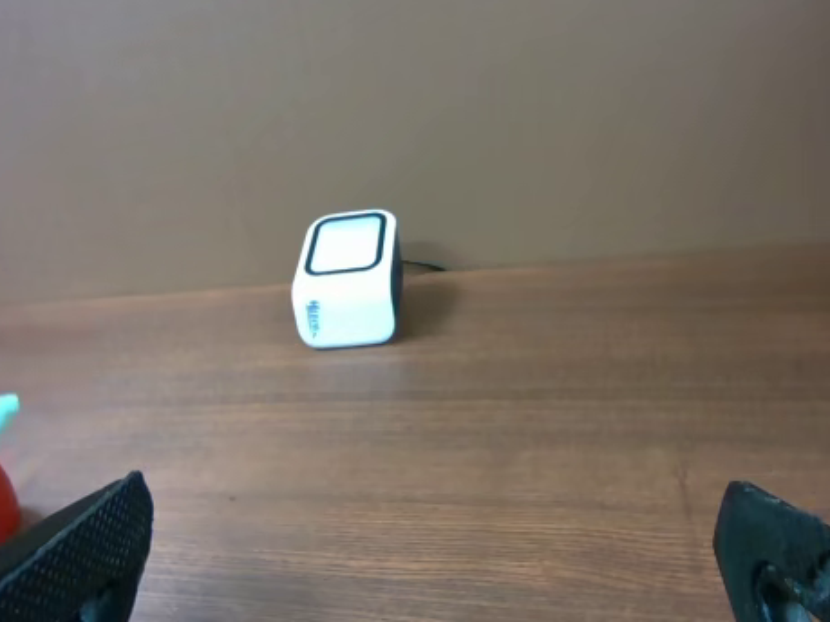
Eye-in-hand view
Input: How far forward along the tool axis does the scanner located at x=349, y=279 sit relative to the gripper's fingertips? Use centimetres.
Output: 39.1
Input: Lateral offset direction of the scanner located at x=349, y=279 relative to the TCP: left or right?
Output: left
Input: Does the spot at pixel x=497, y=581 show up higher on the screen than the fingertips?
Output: no
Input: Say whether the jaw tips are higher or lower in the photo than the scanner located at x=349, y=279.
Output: lower
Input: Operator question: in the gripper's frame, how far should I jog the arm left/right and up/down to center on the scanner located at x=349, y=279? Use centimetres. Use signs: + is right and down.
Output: -7.5, 12.6
